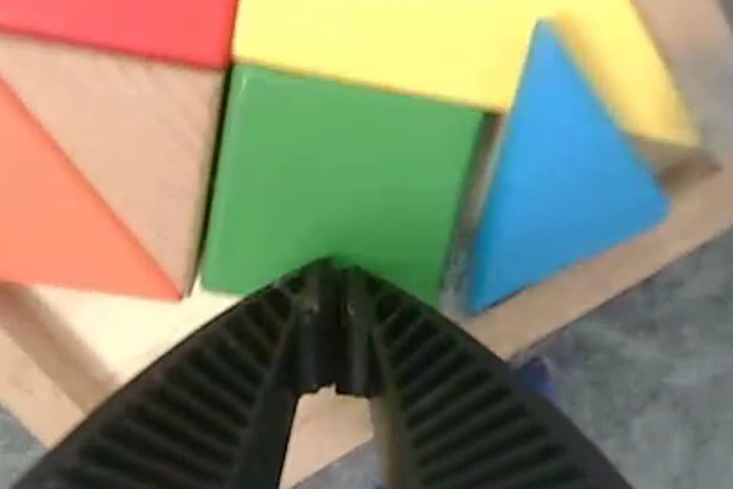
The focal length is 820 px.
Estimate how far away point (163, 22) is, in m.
0.108
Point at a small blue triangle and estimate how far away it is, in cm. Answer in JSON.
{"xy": [575, 193], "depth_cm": 11.5}
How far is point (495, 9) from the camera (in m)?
0.111
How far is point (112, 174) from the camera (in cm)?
11.4
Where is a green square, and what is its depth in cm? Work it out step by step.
Location: (351, 172)
Edges: (215, 175), (456, 214)
Apparent span = sqrt((456 - 215)^2 + (214 - 175)^2) = 244 px
True span ≈ 3.5 cm
Depth = focal length * true span / apparent span = 820 * 3.5 / 244 = 11.8 cm
